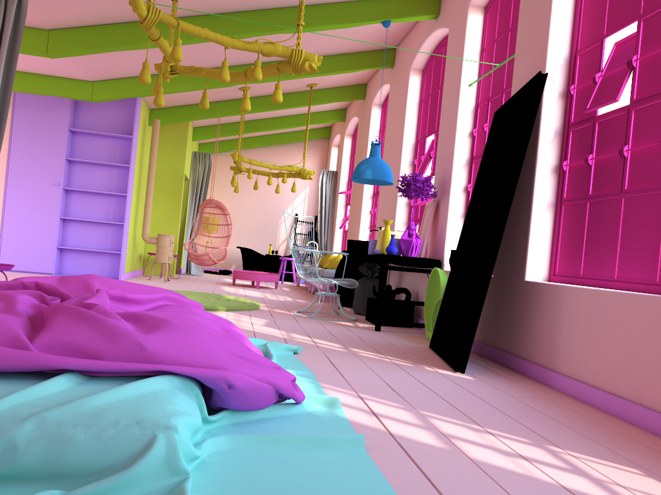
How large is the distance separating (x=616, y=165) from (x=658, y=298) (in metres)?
1.15

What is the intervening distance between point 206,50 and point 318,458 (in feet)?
22.7

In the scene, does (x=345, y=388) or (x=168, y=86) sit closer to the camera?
(x=345, y=388)

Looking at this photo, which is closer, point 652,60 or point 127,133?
point 652,60

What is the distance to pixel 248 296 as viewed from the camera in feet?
28.3

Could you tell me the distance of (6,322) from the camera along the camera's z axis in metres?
2.06

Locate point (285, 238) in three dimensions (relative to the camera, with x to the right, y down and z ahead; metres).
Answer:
(-1.18, -0.40, 15.10)

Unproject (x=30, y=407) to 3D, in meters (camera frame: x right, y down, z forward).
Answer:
(-0.90, 0.46, 1.72)

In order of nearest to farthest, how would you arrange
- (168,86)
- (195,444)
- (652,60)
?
(195,444)
(652,60)
(168,86)

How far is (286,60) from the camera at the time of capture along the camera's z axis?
8803 millimetres

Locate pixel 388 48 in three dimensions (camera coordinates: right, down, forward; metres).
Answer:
(0.92, -3.26, 9.03)

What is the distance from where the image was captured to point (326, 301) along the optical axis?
29.9ft

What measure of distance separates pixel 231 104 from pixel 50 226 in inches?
152

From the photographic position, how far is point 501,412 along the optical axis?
3073mm

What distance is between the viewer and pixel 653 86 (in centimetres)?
352

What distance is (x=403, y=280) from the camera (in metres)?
7.52

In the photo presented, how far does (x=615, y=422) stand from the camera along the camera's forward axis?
3088 millimetres

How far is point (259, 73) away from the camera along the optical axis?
4.86 metres

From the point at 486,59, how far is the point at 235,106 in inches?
227

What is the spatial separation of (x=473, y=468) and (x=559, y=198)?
2842 millimetres

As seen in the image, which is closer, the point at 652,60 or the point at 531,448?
the point at 531,448

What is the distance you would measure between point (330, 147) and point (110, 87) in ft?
23.8

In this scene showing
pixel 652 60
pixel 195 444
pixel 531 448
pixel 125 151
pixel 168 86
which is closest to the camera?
pixel 195 444
